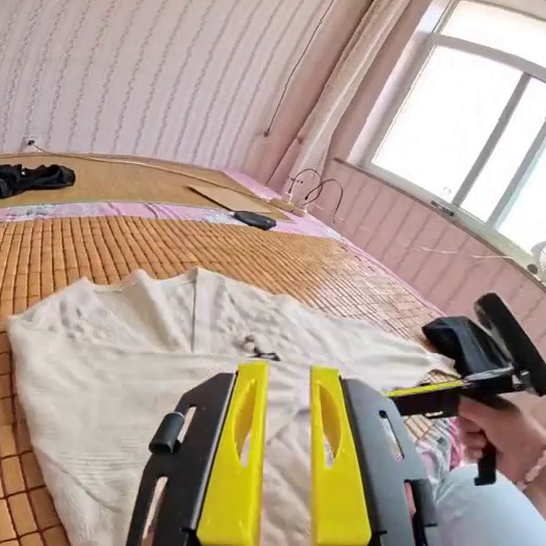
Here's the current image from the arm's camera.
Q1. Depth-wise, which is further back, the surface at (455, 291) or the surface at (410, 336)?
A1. The surface at (455, 291)

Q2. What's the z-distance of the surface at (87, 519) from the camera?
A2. 0.15 metres

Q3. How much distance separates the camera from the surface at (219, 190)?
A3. 1.37 metres

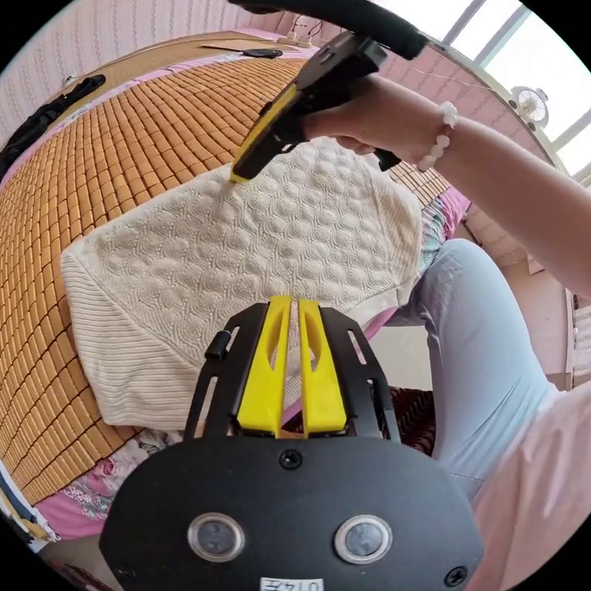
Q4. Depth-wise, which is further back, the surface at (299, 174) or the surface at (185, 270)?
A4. The surface at (299, 174)

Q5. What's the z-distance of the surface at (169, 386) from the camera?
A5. 0.16 metres

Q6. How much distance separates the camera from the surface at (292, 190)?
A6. 0.22 metres

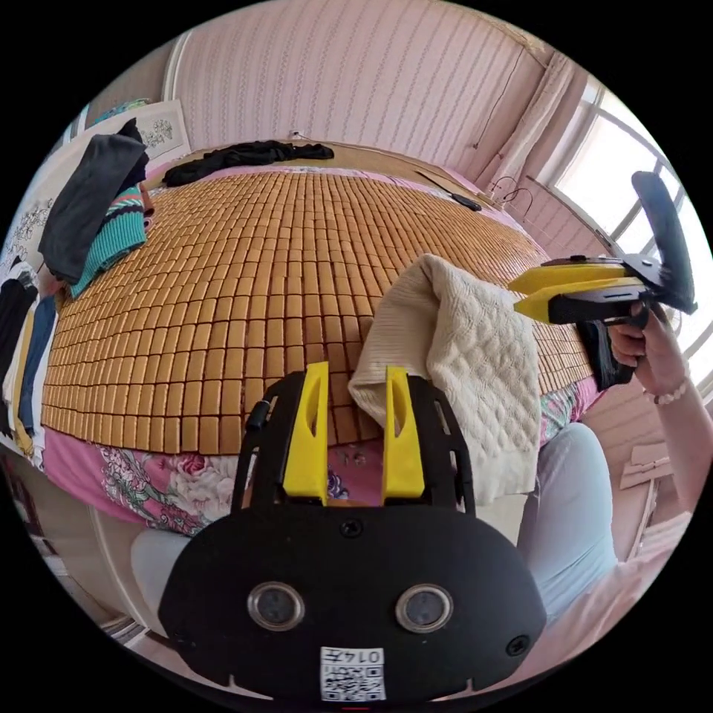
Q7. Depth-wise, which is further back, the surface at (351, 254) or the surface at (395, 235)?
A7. The surface at (395, 235)

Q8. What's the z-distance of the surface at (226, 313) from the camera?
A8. 0.23 metres

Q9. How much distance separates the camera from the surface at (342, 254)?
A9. 0.33 metres

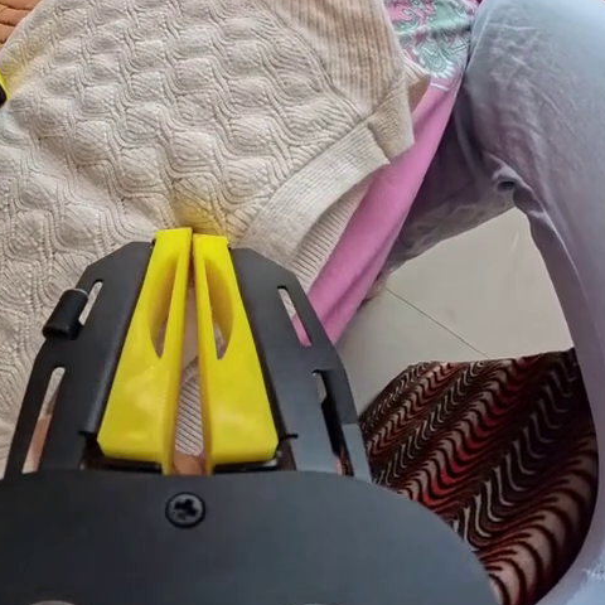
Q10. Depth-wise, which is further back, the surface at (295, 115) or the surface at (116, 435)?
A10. The surface at (295, 115)

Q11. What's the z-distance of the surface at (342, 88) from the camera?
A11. 0.18 metres

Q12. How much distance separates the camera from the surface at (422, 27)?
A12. 0.22 metres

